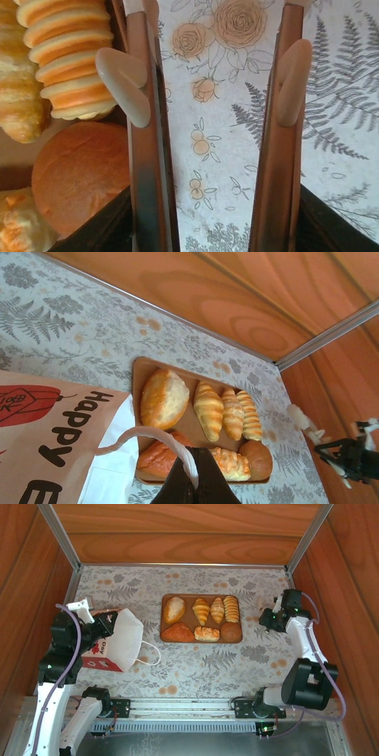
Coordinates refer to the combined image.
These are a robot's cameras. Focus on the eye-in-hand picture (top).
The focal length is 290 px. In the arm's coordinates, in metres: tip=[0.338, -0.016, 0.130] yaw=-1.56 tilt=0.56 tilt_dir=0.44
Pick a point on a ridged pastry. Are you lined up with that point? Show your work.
Ridged pastry: at (59, 24)
Going straight down, the gripper lands at: (253, 147)
Gap right in the picture ≈ -0.128 m
Gap up in the picture ≈ 0.090 m
Picture right, in the arm's axes = (cos(yaw), sin(yaw)) = (cos(-1.56), sin(-1.56)) = (0.011, -1.000)
Picture up, in the arm's axes = (-sin(yaw), cos(yaw)) = (1.000, 0.011)
Move = gap right * picture right + gap up * picture up = -0.128 * (0.011, -1.000) + 0.090 * (1.000, 0.011) = (0.089, 0.129) m
New position = tip + move = (0.338, -0.016) + (0.089, 0.129) = (0.427, 0.113) m
Distance to move = sqrt(0.089^2 + 0.129^2) = 0.157 m
Lined up (within 0.02 m)? 0.157 >= 0.02, so no
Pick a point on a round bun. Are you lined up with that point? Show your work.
Round bun: at (79, 173)
Going straight down, the gripper lands at: (253, 147)
Gap right in the picture ≈ -0.109 m
Gap up in the picture ≈ -0.013 m
Picture right, in the arm's axes = (cos(yaw), sin(yaw)) = (cos(-1.56), sin(-1.56)) = (0.011, -1.000)
Picture up, in the arm's axes = (-sin(yaw), cos(yaw)) = (1.000, 0.011)
Move = gap right * picture right + gap up * picture up = -0.109 * (0.011, -1.000) + (-0.013) * (1.000, 0.011) = (-0.014, 0.109) m
New position = tip + move = (0.338, -0.016) + (-0.014, 0.109) = (0.324, 0.093) m
Distance to move = sqrt((-0.014)^2 + 0.109^2) = 0.110 m
Lined up (within 0.02 m)? 0.110 >= 0.02, so no
